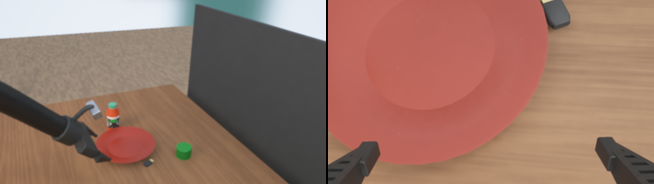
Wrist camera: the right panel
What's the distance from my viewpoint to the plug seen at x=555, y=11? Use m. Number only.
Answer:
0.233
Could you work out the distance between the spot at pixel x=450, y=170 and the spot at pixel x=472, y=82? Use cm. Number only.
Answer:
7.3
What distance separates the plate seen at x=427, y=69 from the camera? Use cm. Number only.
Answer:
23.1
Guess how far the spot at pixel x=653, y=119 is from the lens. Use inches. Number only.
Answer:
8.0
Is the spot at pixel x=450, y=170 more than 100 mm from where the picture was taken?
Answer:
Yes
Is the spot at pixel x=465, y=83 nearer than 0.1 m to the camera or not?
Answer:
No
